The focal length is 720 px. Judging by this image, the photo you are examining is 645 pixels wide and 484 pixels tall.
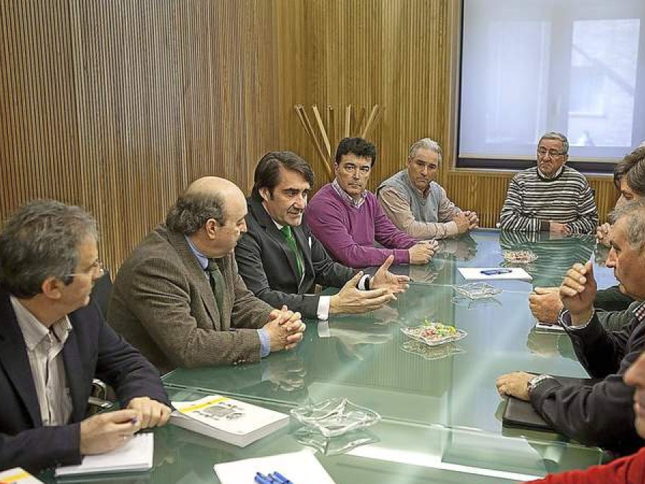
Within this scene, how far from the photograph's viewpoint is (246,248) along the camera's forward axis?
3.25 metres

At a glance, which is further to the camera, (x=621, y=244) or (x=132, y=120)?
(x=132, y=120)

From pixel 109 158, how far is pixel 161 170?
0.58 metres

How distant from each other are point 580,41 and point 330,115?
2.32 metres

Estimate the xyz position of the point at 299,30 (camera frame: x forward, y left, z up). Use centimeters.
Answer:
(674, 22, 197)

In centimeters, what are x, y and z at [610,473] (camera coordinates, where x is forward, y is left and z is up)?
(145, -59, -48)

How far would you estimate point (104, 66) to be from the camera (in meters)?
4.39

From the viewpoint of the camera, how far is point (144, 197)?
483 cm

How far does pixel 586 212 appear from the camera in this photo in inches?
205

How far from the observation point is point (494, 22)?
642 cm

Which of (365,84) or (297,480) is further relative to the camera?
(365,84)

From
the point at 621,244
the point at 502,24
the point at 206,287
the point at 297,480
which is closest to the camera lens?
the point at 297,480

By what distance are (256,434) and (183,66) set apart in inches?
151

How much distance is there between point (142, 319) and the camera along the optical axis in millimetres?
2508

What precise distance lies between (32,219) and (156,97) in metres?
3.24

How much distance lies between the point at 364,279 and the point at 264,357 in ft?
3.23

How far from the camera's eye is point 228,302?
2.82 meters

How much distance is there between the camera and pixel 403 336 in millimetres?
2740

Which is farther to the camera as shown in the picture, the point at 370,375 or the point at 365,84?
the point at 365,84

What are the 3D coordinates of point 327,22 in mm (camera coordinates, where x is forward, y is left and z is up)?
(6712, -52, 2042)

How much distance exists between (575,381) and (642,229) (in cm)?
49

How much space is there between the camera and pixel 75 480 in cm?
166

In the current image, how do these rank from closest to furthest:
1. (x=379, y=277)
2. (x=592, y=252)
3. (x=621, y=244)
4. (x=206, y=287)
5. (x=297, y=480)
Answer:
(x=297, y=480) < (x=621, y=244) < (x=206, y=287) < (x=379, y=277) < (x=592, y=252)
